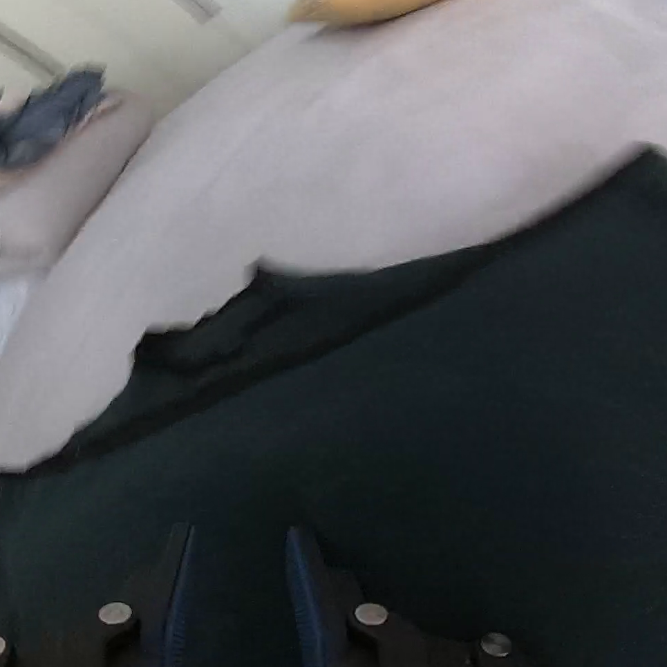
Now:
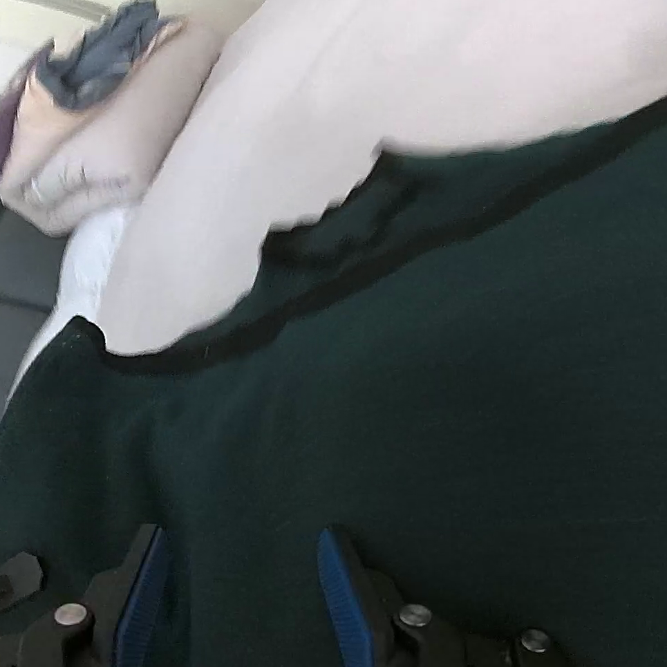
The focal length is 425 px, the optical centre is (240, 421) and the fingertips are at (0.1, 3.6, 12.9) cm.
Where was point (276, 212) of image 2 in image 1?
[156, 314]
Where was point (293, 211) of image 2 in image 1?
[170, 316]
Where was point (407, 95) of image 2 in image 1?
[297, 207]
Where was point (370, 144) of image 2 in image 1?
[254, 256]
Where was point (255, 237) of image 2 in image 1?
[139, 336]
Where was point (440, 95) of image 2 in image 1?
[326, 212]
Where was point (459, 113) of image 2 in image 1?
[339, 232]
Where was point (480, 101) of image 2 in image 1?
[360, 221]
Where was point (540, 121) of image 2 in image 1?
[401, 250]
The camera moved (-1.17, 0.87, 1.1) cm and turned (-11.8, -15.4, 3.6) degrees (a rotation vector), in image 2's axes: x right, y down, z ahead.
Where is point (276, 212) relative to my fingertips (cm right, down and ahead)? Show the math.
Same point in image 1: (156, 314)
Lens distortion: too large to triangulate
Depth by eye ~ 29.6 cm
Right of the camera ~ 2.7 cm
Down from the camera ~ -15.9 cm
From the fingertips = (right, down, depth) - fingertips = (2.7, -15.9, 29.6) - (0.1, 3.6, 12.9) = (2.6, -19.5, 16.7) cm
Is that point where the fingertips would close? no
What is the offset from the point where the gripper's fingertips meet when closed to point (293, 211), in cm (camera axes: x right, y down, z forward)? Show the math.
Same point in image 1: (170, 316)
Lens distortion: too large to triangulate
Depth by eye ~ 27.5 cm
Right of the camera ~ 3.7 cm
Down from the camera ~ -14.9 cm
From the fingertips = (right, down, depth) - fingertips = (3.7, -14.9, 27.5) - (0.1, 3.6, 12.9) = (3.6, -18.5, 14.6) cm
Is that point where the fingertips would close? no
